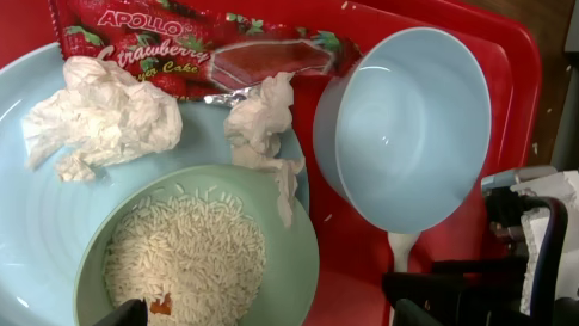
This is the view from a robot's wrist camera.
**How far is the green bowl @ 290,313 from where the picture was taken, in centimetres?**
21.4 cm.

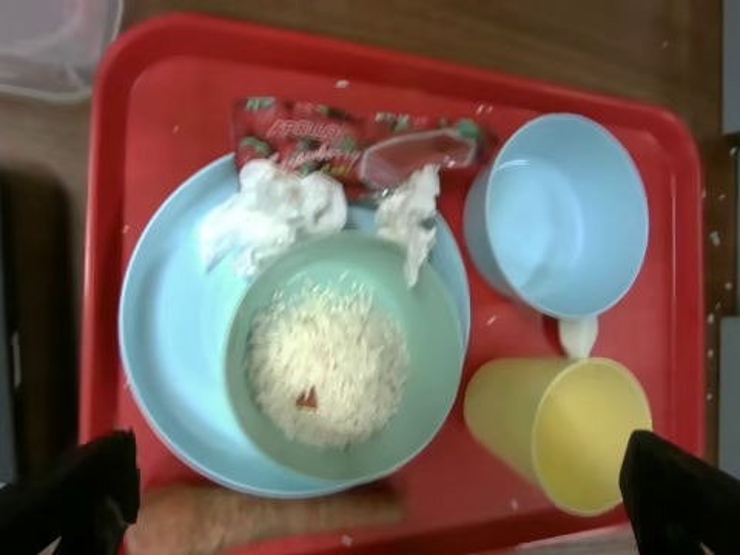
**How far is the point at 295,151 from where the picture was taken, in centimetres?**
25.5 cm.

